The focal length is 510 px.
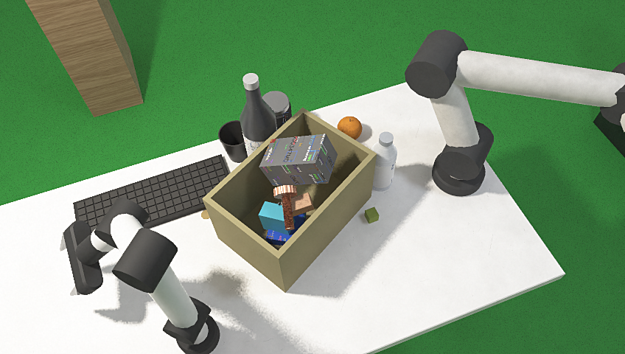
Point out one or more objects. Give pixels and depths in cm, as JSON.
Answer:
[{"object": "box", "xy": [299, 160], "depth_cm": 98.0}, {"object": "block", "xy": [273, 217], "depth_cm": 106.0}, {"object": "cube", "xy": [371, 215], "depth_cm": 112.3}, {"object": "keyboard", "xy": [160, 194], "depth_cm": 117.7}]

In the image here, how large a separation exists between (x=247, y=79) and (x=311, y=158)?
0.198 metres

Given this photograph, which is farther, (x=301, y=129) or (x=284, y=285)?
(x=301, y=129)

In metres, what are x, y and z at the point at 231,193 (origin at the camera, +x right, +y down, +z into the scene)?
(-0.167, 0.034, 1.043)

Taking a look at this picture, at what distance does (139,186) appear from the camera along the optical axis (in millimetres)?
1191

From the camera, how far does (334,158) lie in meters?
1.028

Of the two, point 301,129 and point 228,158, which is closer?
point 301,129

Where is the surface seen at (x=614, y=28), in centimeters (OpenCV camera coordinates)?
(148.4, -73.0, 249.8)

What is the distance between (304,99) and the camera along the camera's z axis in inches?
90.44

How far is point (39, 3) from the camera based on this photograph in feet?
5.833

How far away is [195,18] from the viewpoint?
262.5 cm

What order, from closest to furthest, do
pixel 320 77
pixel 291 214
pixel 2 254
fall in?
pixel 291 214 < pixel 2 254 < pixel 320 77

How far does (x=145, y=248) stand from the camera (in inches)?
26.65

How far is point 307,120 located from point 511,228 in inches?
20.07

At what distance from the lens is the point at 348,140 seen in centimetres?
105.6

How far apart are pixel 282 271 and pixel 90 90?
156.9 cm

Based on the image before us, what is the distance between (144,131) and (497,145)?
151.1 cm

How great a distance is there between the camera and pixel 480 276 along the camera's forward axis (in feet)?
3.487
